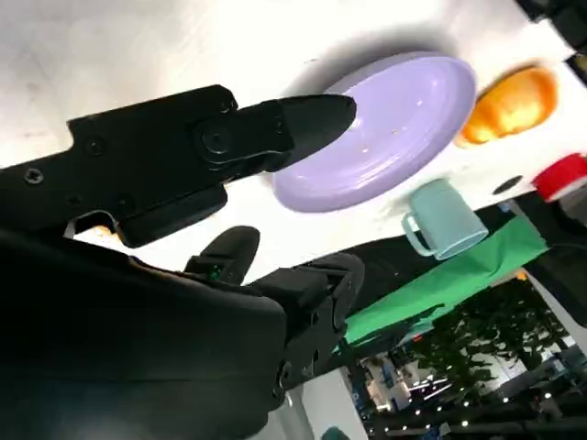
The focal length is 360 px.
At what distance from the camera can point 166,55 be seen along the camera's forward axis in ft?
0.656

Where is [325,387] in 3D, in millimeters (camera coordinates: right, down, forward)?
(222, 1157, 2525)

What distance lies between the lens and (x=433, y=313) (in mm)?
1207

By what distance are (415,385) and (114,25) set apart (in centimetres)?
508.7

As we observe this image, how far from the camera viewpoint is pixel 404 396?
4.551 m

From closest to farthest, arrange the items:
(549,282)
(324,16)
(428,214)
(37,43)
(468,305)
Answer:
(37,43), (324,16), (428,214), (549,282), (468,305)

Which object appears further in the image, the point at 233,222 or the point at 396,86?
the point at 233,222

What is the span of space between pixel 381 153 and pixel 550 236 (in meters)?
1.119

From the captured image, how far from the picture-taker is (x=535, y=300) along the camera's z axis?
3.384 metres

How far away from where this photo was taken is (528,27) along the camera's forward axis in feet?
0.985

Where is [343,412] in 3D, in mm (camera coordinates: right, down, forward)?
(336, 1275, 2412)

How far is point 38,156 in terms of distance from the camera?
221mm

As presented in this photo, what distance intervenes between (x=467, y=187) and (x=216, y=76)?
0.487 metres

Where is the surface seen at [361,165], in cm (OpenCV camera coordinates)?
(7.1, -6.1, 37.7)

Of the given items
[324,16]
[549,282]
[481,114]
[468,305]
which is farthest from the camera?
[468,305]

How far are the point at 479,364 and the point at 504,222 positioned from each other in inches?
123.30

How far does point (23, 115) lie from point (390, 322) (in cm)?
92.1

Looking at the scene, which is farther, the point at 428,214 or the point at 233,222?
the point at 428,214

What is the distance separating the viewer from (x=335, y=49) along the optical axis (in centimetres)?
24.3

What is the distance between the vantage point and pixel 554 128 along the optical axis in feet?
1.660

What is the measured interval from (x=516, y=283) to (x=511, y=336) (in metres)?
0.516

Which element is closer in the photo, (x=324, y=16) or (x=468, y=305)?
(x=324, y=16)

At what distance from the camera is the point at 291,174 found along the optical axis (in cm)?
34.0
